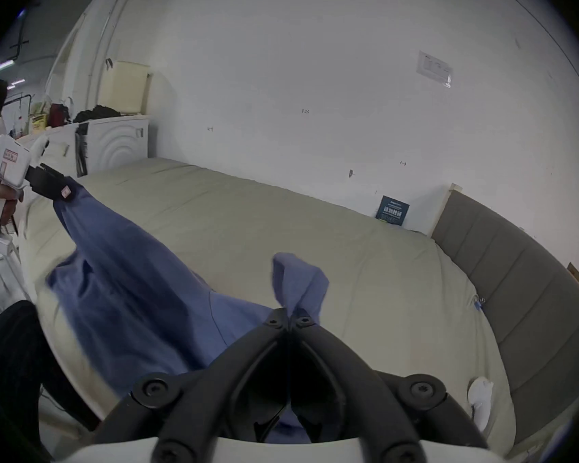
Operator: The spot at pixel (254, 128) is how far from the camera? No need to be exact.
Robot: 108 centimetres.
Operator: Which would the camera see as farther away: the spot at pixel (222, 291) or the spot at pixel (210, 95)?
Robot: The spot at pixel (210, 95).
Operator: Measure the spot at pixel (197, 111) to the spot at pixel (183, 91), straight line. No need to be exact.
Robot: 26 centimetres.
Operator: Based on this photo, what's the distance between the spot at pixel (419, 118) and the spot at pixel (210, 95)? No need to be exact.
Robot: 134 centimetres.
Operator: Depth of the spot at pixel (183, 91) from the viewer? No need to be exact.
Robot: 108 centimetres.
